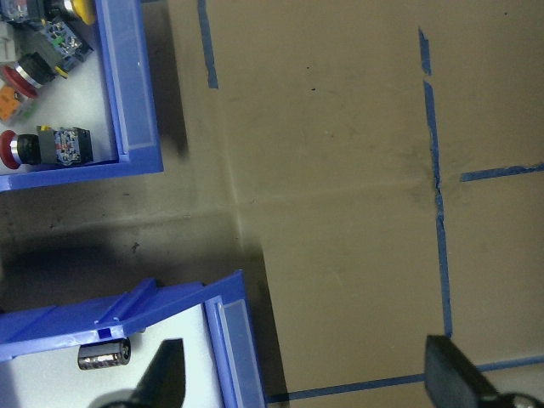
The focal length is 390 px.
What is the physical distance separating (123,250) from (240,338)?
0.17 m

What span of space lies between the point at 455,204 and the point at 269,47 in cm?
27.8

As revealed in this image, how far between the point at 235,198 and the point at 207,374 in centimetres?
20.2

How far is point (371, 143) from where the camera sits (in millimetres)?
446

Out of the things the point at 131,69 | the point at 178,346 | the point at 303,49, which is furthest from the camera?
the point at 303,49

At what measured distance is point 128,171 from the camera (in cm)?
36.2

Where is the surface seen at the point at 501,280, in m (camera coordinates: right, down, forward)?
(0.270, 0.093, 0.469)

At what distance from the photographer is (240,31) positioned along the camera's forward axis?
0.43 metres

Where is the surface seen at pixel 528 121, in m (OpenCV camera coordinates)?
(0.289, -0.094, 0.447)

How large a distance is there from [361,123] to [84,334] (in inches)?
13.43

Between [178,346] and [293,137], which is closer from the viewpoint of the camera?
[178,346]

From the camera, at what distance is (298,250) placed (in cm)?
45.8

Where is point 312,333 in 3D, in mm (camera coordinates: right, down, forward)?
(44, 156, 470)

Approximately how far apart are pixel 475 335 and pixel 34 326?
1.567 ft

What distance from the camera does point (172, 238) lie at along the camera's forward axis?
45.3 centimetres

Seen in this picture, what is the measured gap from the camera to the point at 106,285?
1.499ft

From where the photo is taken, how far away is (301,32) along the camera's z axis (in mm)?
430

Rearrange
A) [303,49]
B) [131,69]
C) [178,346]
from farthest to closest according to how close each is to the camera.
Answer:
[303,49], [131,69], [178,346]

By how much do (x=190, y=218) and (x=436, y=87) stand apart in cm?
31.4

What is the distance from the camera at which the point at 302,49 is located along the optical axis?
0.43 meters

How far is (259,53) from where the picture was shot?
432 millimetres

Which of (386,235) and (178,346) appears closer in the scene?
(178,346)

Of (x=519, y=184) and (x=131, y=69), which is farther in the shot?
(x=519, y=184)
